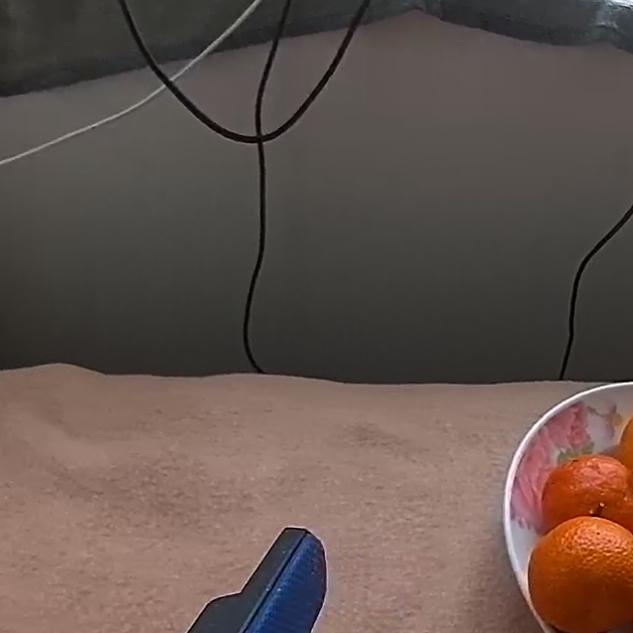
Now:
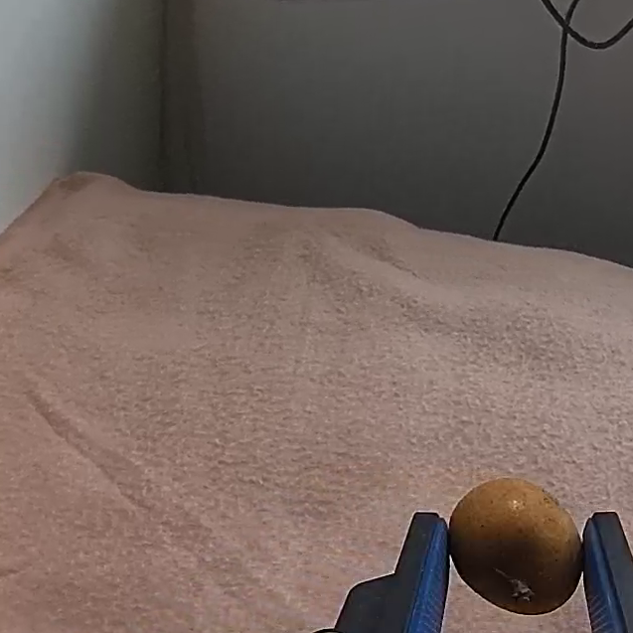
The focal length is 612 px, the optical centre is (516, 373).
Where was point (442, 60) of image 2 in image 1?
[149, 176]
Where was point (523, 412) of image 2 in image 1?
[136, 578]
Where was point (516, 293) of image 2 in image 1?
[162, 441]
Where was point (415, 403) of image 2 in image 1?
[47, 576]
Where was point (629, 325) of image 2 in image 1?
[276, 458]
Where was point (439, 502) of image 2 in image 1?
out of view
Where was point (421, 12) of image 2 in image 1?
[120, 133]
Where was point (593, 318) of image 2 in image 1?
[235, 457]
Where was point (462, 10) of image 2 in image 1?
[155, 123]
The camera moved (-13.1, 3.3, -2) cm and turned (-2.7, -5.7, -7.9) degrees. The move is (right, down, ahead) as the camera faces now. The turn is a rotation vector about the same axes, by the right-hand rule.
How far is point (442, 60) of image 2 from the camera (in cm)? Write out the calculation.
Match in image 1: (149, 176)
Lens distortion: too large to triangulate
Depth ~ 35.3 cm
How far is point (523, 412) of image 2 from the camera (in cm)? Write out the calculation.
Match in image 1: (136, 578)
Lens distortion: too large to triangulate
Depth ~ 21.9 cm
